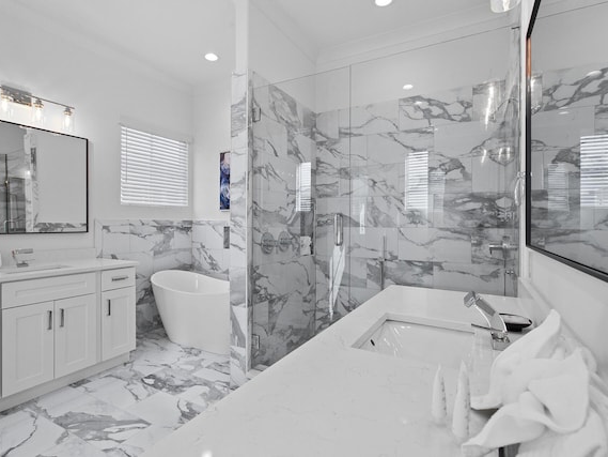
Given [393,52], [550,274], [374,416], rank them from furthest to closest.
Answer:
[393,52] > [550,274] > [374,416]

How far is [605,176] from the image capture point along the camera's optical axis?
1.81ft

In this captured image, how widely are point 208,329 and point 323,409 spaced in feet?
8.56

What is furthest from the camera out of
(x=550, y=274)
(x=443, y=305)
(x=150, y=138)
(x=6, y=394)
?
(x=150, y=138)

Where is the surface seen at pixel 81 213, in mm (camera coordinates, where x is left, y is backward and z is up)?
(2032, -2953, 137)

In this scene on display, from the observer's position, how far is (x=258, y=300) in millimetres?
2469

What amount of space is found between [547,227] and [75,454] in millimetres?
2338

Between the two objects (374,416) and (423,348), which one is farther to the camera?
(423,348)

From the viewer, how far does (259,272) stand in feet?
8.10

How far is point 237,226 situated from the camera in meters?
2.41

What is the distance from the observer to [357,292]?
249 centimetres

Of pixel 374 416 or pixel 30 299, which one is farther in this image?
pixel 30 299

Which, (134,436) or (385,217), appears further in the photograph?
(385,217)

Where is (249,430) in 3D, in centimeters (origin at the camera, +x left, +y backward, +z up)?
(10, -58, -36)

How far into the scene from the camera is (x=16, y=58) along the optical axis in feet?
8.26

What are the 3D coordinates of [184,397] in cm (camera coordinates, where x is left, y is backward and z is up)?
(84, -228, -118)

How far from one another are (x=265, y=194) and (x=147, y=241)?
1.83 m

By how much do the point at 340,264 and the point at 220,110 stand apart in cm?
249

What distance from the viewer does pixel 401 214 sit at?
93.2 inches

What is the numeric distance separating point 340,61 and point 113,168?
2.47 meters

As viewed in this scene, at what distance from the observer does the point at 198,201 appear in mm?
4093

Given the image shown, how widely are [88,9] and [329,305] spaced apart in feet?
10.00

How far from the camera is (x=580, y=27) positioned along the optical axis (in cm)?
69
